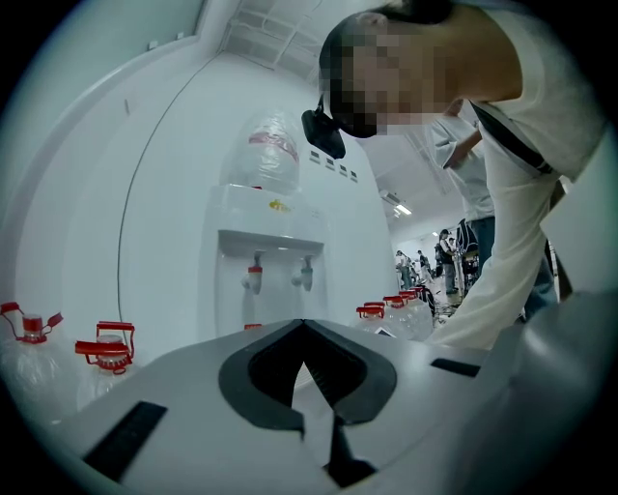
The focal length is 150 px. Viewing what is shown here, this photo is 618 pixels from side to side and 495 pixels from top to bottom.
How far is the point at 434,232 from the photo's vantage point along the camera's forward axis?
547.2cm

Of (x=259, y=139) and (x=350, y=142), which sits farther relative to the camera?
(x=350, y=142)

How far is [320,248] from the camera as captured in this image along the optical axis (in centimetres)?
37.1

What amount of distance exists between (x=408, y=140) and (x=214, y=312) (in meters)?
4.429

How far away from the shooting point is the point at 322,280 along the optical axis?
357mm

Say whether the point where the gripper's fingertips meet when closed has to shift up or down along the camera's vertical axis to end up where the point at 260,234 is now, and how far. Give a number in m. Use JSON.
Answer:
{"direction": "up", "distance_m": 0.078}

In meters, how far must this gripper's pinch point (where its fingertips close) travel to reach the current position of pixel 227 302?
0.203

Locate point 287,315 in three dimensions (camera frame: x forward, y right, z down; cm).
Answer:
(29.6, -4.6, 14.9)

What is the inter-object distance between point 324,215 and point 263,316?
0.301m

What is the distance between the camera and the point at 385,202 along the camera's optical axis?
447.8 cm

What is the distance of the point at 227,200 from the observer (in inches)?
10.14

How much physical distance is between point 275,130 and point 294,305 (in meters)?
0.568

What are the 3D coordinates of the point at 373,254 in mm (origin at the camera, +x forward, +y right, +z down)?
(1017, 478, 59)

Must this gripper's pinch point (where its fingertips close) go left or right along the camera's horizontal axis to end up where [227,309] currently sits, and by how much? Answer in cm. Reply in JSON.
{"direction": "left", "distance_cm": 15.3}

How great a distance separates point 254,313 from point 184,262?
338 mm

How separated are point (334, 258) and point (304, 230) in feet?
1.554

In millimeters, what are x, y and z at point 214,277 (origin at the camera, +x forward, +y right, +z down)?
(217, -157, 52)

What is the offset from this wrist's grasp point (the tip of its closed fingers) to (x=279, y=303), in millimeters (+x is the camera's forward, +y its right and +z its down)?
(187, -69, 67)

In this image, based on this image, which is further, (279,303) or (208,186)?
(208,186)

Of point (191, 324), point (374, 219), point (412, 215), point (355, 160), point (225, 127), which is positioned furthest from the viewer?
point (412, 215)

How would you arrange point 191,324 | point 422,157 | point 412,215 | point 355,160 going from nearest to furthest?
point 191,324 → point 355,160 → point 422,157 → point 412,215

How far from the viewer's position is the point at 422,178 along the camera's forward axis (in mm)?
3865

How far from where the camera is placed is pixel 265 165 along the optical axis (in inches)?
15.17

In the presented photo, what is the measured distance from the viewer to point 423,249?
5829 mm

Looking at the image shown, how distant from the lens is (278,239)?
306 millimetres

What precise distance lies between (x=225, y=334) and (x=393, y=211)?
6.198 meters

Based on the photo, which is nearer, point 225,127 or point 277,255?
point 277,255
